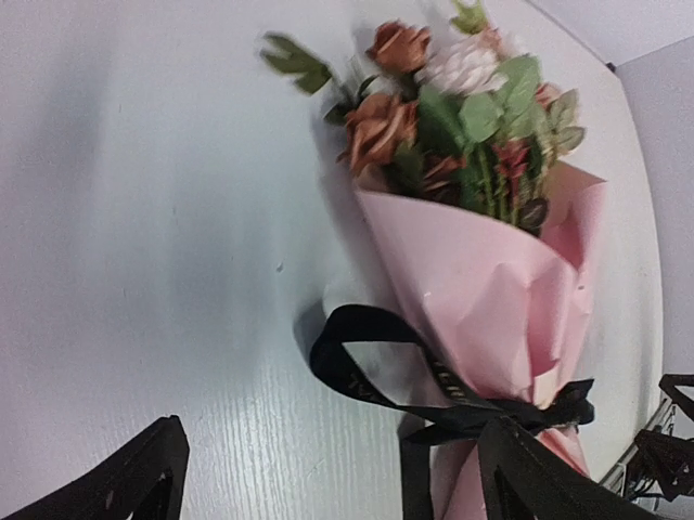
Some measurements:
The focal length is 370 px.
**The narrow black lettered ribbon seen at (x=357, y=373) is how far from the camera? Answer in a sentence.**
Its depth is about 0.197 m.

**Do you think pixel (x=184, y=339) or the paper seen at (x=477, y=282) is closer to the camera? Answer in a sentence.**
The nearer one is pixel (x=184, y=339).

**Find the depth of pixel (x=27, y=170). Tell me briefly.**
0.138 m.

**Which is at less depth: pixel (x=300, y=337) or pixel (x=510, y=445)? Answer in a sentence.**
The closer one is pixel (x=510, y=445).

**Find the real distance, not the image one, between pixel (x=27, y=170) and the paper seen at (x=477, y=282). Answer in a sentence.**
It's about 0.249 m.

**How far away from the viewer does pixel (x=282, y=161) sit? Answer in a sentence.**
Pixel (x=282, y=161) sits about 0.204 m away.

